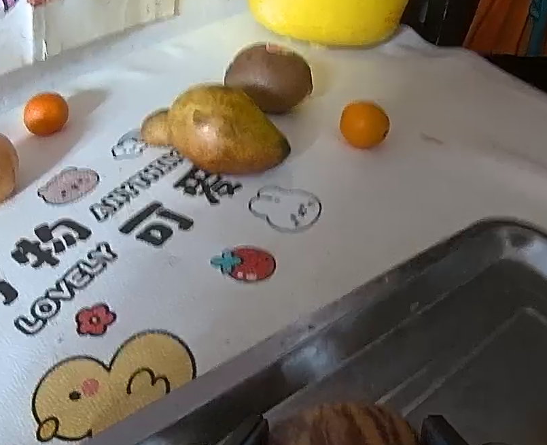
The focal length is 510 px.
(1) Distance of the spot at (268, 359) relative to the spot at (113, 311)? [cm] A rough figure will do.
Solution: ~8 cm
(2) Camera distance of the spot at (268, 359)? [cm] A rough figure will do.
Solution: 19 cm from the camera.
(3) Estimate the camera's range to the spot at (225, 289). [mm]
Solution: The camera is 235 mm from the spot at (225, 289).
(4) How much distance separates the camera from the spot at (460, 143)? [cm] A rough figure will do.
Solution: Somewhere near 38 cm.
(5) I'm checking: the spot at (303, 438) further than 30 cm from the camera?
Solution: Nope
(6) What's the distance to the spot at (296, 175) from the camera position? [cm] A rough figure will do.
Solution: 32 cm from the camera.
